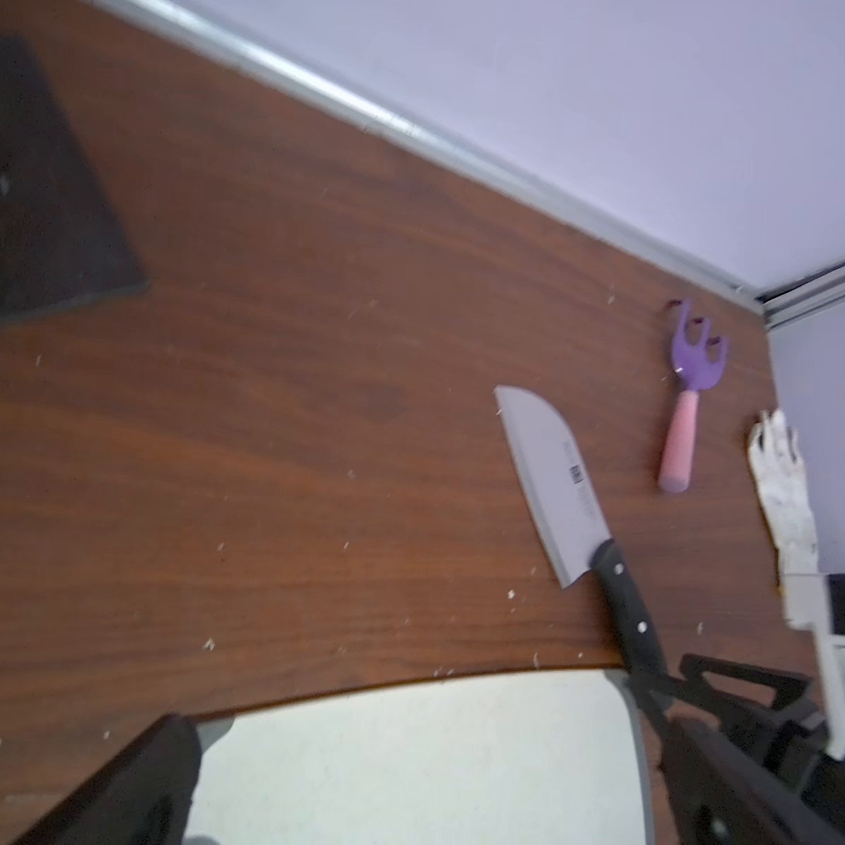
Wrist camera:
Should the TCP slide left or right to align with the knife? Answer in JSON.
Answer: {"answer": "right"}
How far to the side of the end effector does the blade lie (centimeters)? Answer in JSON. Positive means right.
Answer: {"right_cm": 10.1}
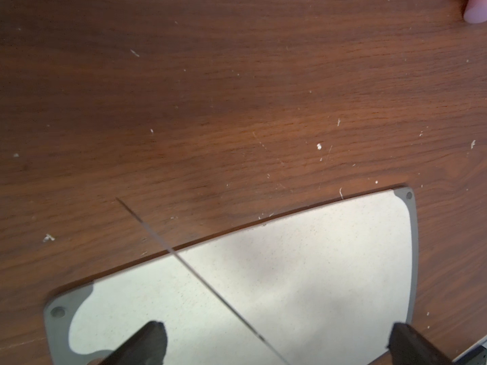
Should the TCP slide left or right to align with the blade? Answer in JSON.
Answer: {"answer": "left"}
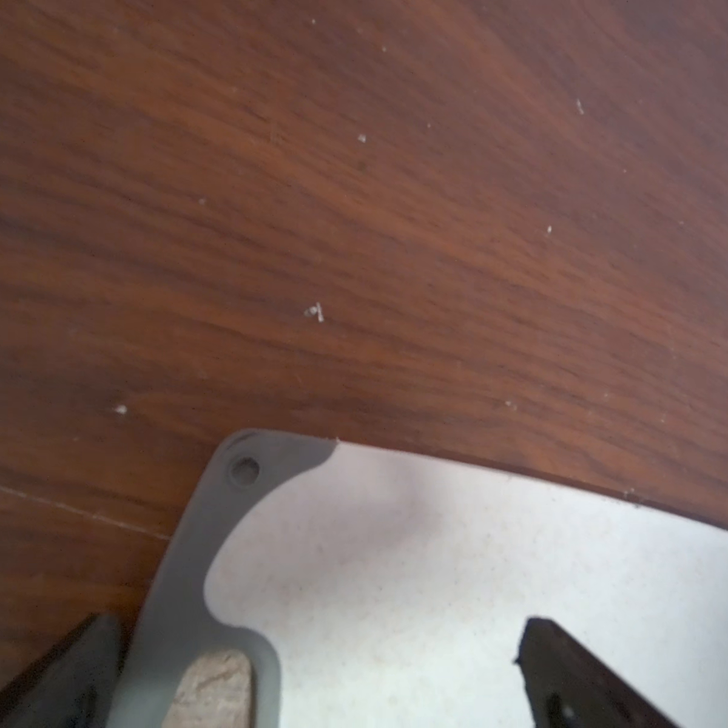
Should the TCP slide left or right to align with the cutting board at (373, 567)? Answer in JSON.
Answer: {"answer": "right"}
